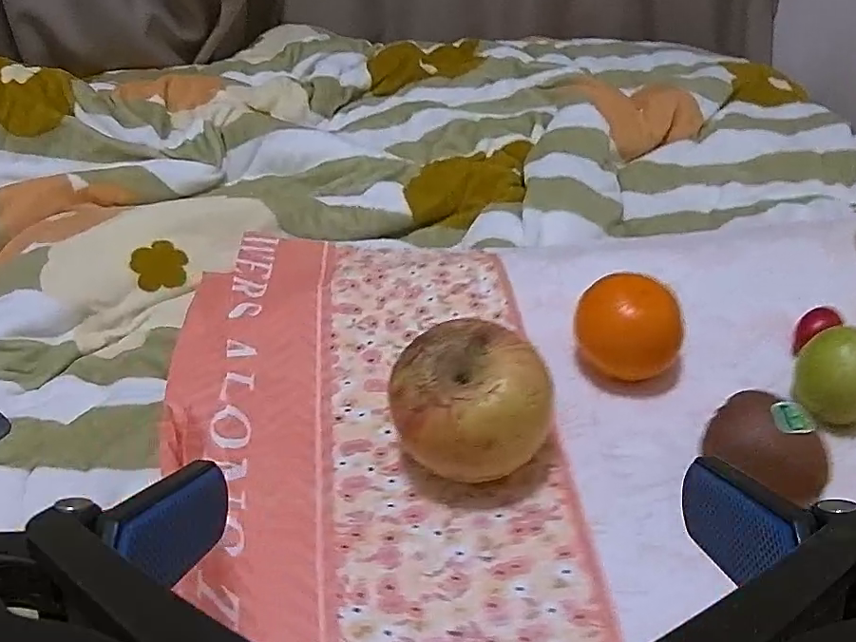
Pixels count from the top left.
Across the image, toward the large yellowish apple, which way does the small orange at pixel [626, 322] need to go? Left or right?
Answer: Left
Estimate the width of the large yellowish apple: is it below 5 inches? Return a boolean.
Answer: True
Robot gripper fingers open to 4 inches: is the small orange at pixel [626, 322] too wide to fit between them? Return a boolean.
Answer: False
